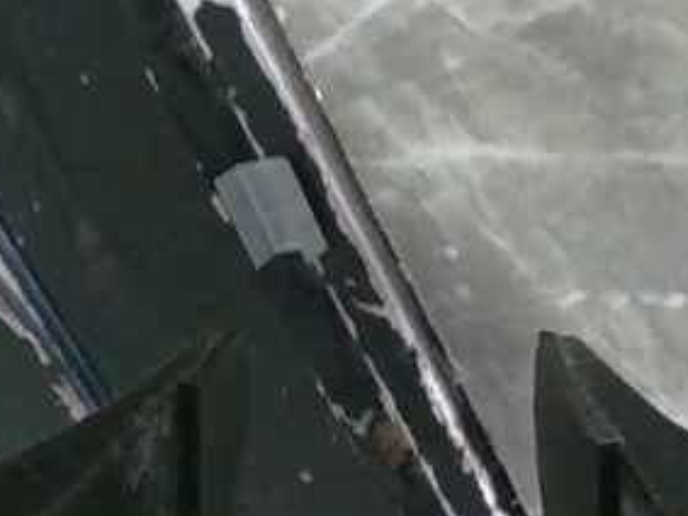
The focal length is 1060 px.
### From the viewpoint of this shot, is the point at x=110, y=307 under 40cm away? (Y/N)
Y

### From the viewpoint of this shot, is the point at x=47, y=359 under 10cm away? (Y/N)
N

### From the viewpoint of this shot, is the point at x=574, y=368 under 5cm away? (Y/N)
N

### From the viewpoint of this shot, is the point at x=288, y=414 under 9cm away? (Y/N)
N

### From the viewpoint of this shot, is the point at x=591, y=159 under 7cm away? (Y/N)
N

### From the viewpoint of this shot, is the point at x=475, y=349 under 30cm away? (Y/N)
Y

